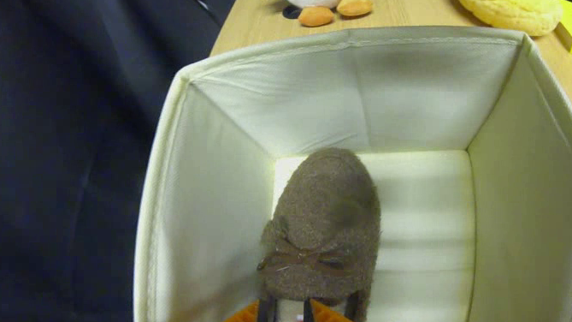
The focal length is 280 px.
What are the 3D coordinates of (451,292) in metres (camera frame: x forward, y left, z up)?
(0.195, -0.151, -0.130)

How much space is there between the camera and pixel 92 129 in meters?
0.546

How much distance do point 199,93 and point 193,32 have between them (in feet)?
2.263

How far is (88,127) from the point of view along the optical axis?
1.748ft

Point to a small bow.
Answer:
(315,259)

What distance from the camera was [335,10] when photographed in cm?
36.4

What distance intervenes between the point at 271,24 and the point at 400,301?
0.462m

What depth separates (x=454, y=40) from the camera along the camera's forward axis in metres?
0.123

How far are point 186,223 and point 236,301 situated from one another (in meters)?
0.084

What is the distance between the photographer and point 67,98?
47.4cm

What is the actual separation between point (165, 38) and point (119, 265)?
2.259ft

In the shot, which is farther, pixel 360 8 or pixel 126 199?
pixel 126 199

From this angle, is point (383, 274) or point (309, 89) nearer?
point (309, 89)

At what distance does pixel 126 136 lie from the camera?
0.644 m

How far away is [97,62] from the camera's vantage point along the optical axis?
54.6cm

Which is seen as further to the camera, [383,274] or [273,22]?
[273,22]

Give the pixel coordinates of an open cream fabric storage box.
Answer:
(524, 154)

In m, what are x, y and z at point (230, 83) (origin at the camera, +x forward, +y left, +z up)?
(0.172, 0.035, 0.058)

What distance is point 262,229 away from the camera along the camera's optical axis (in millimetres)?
230
